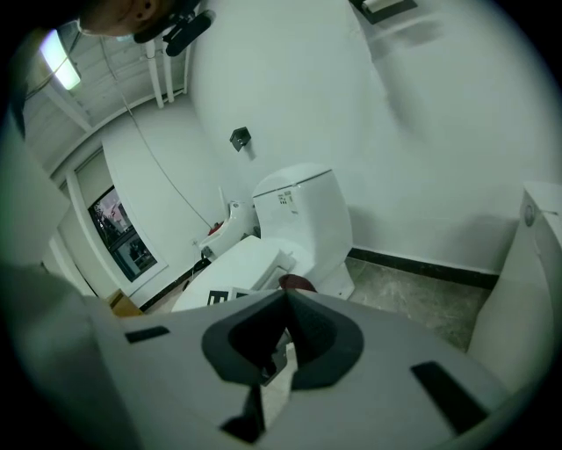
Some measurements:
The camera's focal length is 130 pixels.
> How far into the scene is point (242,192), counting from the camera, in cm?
165.8 centimetres
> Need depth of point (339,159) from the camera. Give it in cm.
53.9 centimetres
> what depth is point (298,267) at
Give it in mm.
382 millimetres
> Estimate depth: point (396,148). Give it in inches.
13.4 inches
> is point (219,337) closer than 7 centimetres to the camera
Yes
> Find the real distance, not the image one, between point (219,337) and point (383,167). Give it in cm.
60.2 centimetres
